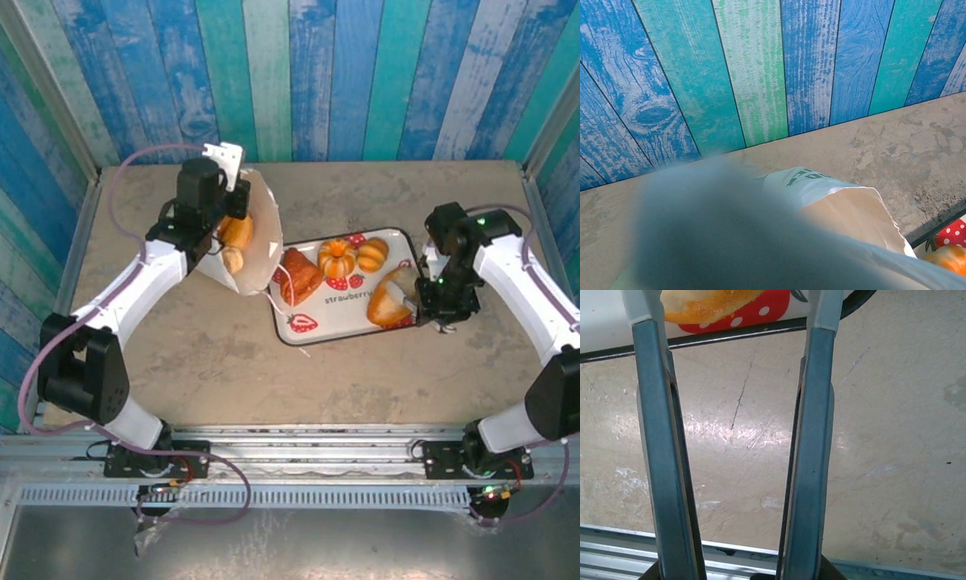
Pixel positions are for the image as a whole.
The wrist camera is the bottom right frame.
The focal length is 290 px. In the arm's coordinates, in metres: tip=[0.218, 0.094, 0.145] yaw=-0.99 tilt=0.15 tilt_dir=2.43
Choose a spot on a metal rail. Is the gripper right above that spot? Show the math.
Metal rail: at (588, 547)
Spot straight below the gripper: (768, 411)
Error right in the picture ≈ -0.200 m
Error up in the picture ≈ -0.171 m
Picture right, in the arm's axes = (cos(yaw), sin(yaw)) = (cos(-0.99), sin(-0.99)) = (0.549, -0.836)
Picture up, in the arm's axes = (-sin(yaw), cos(yaw)) = (0.836, 0.549)
Move = error right * picture right + error up * picture up = -0.200 * (0.549, -0.836) + (-0.171) * (0.836, 0.549) = (-0.253, 0.073) m
Target = tip + move = (0.218, 0.094) + (-0.253, 0.073) = (-0.035, 0.167) m
Distance to move = sqrt((-0.253)^2 + 0.073^2) = 0.263 m
Lined up (within 0.02 m)? 0.263 >= 0.02, so no
